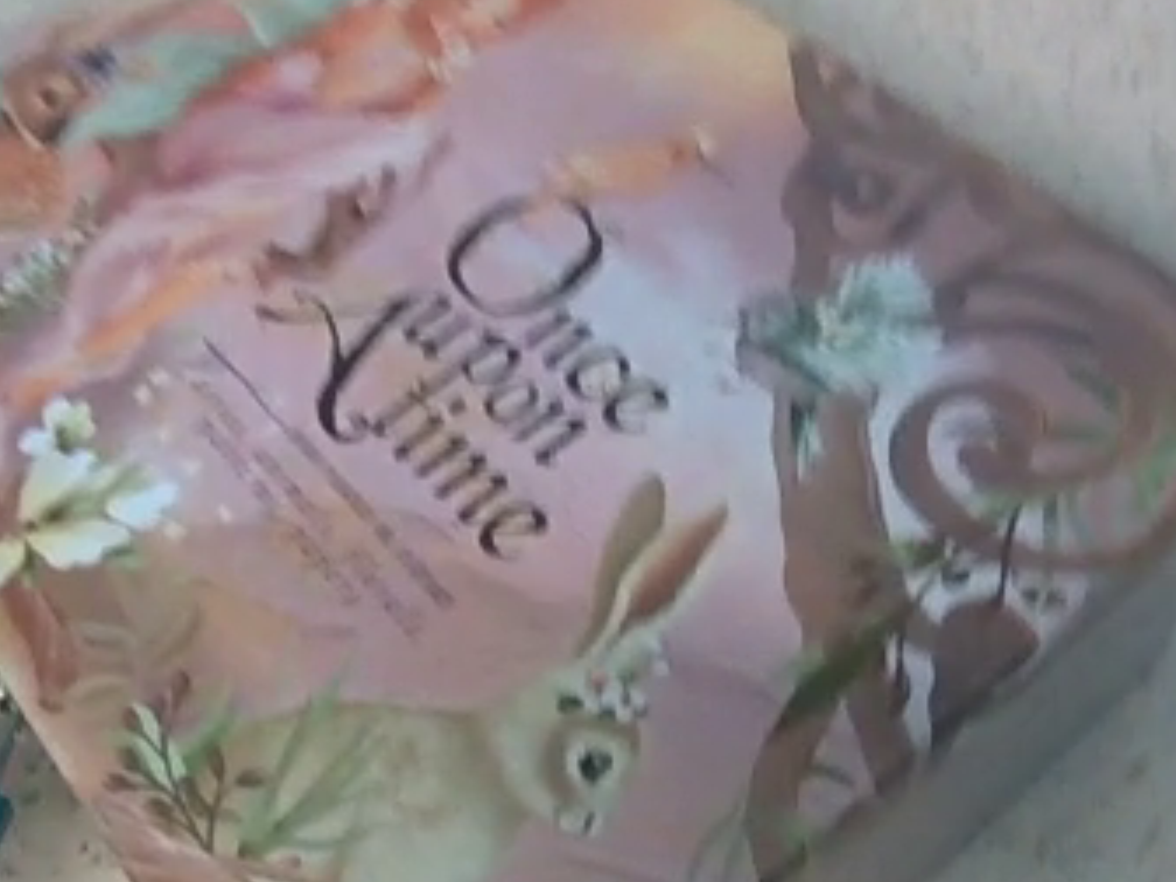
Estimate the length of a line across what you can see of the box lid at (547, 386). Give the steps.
Real size: about 17.8 cm
Endpoints: (31, 723), (940, 131)
Apparent size = sqrt((940 - 31)^2 + (723 - 131)^2) = 1085 px
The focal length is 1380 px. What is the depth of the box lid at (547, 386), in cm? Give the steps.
Depth = focal length * real size / apparent size = 1380 * 17.8 / 1085 = 22.6 cm
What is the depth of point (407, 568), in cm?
20.8
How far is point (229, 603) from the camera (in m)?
0.210
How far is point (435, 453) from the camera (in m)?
0.218
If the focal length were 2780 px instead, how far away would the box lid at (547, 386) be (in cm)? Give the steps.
Depth = focal length * real size / apparent size = 2780 * 17.8 / 1085 = 45.6 cm
